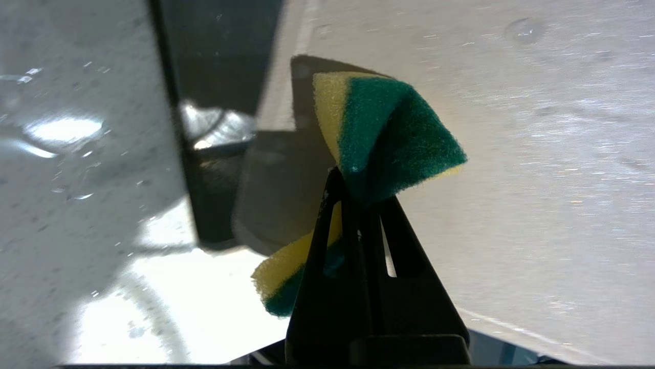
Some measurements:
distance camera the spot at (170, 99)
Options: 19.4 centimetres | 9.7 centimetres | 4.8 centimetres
19.4 centimetres
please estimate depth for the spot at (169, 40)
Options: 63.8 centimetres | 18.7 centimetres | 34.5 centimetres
18.7 centimetres
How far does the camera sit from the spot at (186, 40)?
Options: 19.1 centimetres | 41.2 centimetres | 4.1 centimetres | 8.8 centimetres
19.1 centimetres
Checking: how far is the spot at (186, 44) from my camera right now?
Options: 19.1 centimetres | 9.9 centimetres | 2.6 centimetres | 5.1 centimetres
19.1 centimetres
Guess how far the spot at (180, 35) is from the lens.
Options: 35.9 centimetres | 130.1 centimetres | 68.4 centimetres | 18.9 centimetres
18.9 centimetres
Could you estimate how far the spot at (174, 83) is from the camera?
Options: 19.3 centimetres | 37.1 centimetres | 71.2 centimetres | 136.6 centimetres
19.3 centimetres
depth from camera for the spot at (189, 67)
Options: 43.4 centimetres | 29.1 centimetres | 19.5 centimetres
19.5 centimetres
